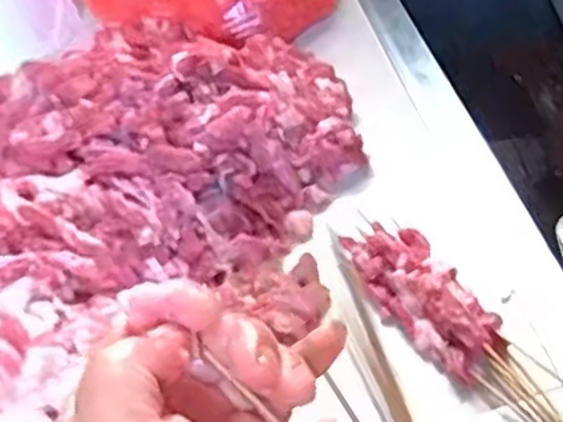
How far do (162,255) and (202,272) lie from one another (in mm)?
27

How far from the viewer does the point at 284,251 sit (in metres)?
0.55

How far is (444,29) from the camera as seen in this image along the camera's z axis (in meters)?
1.24

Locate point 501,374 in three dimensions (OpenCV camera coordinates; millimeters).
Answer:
(126, 95, 444)

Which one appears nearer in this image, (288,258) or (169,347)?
(169,347)

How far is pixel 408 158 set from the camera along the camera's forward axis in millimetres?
610

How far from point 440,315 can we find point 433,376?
3.7 cm

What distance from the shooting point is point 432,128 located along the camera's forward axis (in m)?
0.63

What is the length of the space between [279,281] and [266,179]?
84 mm

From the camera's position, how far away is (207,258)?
531mm

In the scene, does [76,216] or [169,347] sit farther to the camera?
[76,216]

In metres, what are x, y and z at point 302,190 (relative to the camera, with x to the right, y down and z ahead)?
(0.017, -0.014, 0.583)

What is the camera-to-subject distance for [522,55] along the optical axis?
1121 millimetres

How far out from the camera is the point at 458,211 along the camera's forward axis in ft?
1.83

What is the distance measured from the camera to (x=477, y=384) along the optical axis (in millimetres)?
451

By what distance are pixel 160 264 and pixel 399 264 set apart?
0.488 feet

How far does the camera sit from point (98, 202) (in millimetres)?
557

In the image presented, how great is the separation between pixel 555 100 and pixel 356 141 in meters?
0.50

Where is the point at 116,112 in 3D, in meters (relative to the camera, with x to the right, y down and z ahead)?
(-0.103, -0.065, 0.584)

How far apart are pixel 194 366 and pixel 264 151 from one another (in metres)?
0.28
